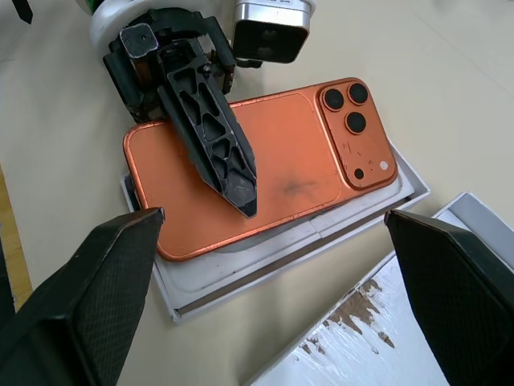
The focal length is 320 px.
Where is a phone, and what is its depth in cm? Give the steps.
Position in the image: (318, 140)
Edge pixels: (239, 102), (282, 223)
Span in the image = √((282 - 239)² + (223 - 102)²) = 128 px
Actual span ≈ 7.6 cm
Distance = focal length · actual span / span in the image = 320 · 7.6 / 128 = 19.0 cm
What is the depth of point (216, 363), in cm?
17.3
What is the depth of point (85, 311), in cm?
5.6
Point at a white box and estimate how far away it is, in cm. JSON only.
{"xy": [195, 285], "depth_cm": 18.8}
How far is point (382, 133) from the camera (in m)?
0.21
